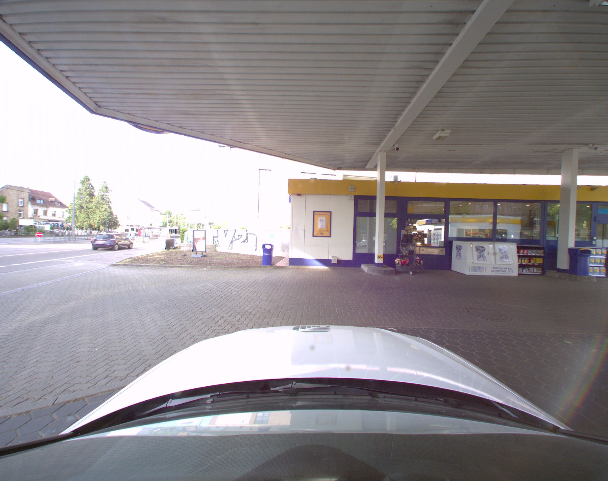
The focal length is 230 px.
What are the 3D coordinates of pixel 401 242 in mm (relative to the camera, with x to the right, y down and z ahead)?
(3390, 121, 8288)

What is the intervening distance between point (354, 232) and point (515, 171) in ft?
27.3

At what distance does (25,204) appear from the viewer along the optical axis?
6111cm

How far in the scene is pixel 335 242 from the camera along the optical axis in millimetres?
9346

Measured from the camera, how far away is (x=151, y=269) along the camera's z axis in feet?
32.2

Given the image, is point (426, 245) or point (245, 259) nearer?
point (426, 245)

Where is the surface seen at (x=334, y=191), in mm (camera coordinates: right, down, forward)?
(1056, -1908, 9225)

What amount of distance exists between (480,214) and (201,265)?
1592 centimetres

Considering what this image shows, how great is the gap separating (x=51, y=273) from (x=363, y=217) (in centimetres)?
1305

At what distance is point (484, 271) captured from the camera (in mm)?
8254

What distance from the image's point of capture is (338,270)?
873 centimetres

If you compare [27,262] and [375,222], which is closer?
[375,222]

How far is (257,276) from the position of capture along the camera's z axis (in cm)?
787

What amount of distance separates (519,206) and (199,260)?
1537cm

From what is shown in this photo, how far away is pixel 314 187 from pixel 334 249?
2611mm

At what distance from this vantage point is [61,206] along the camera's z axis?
231ft

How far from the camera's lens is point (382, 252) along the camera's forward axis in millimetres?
8447

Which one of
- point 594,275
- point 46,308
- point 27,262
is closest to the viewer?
point 46,308

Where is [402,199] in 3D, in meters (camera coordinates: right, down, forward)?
(3.84, -1.60, 9.26)

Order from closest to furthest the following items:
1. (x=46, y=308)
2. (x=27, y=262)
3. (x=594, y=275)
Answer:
(x=46, y=308) → (x=594, y=275) → (x=27, y=262)

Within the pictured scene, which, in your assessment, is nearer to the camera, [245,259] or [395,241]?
[395,241]

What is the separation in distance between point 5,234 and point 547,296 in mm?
59709

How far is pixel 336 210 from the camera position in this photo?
9.35 meters
